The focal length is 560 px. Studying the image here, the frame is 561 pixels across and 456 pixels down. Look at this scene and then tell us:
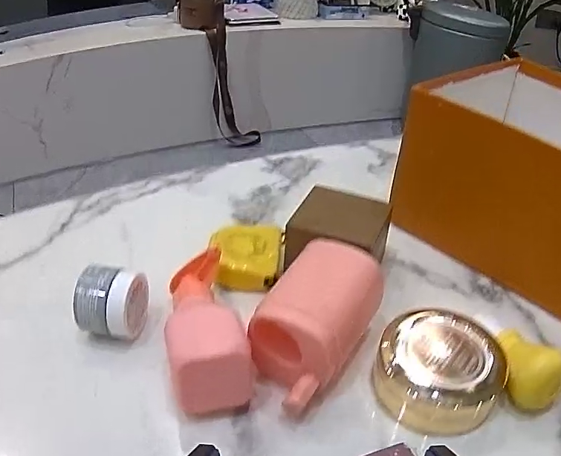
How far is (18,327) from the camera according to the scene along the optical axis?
1.052 feet

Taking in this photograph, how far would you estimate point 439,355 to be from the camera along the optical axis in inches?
11.04

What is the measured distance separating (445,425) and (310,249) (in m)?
0.12

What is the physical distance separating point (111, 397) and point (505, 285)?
0.27m

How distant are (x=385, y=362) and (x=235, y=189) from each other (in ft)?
0.76

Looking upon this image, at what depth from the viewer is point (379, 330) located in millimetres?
333

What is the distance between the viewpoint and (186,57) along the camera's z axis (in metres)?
1.28

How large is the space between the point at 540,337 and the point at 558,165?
0.12 meters

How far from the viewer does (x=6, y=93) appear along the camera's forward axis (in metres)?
1.13

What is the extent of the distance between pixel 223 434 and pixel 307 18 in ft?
4.49

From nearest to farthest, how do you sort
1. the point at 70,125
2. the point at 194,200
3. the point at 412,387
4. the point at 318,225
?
the point at 412,387 → the point at 318,225 → the point at 194,200 → the point at 70,125

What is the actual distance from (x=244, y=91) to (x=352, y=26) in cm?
33.9

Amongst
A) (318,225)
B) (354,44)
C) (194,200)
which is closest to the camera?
(318,225)

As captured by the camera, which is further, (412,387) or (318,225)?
(318,225)

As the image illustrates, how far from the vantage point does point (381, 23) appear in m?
1.47

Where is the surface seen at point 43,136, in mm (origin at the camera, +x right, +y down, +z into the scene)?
(-562, -234, 1230)

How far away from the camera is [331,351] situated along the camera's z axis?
0.860 feet

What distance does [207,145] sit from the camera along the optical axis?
1418 millimetres

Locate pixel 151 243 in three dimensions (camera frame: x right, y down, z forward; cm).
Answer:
(-9.3, 0.9, 39.6)

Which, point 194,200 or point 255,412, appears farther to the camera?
point 194,200

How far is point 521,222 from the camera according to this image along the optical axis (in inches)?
13.66

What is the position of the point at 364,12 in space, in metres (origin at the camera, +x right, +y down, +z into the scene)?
(0.227, -0.630, 1.510)

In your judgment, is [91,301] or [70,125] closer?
[91,301]
